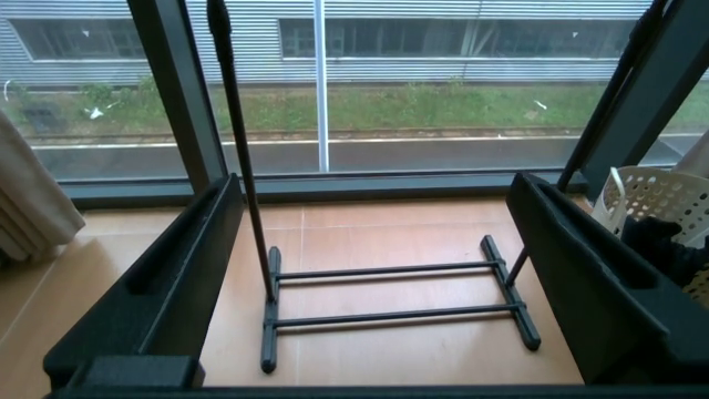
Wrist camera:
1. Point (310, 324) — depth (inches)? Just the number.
31.2
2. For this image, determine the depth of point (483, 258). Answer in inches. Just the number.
38.3
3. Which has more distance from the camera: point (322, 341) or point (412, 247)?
point (412, 247)
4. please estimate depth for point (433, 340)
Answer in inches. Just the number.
30.7
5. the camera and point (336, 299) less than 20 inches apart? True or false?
false
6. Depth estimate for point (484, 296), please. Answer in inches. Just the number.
34.4
